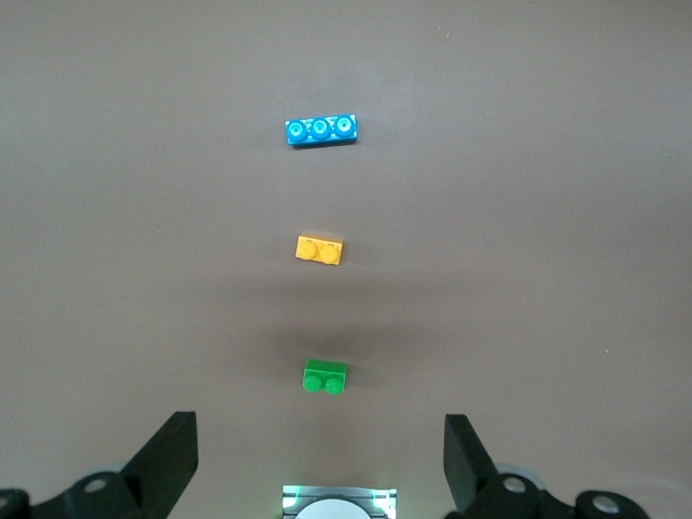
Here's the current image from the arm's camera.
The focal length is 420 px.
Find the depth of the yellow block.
Around 23 inches.
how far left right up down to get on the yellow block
Move 2 inches left and 2 inches up.
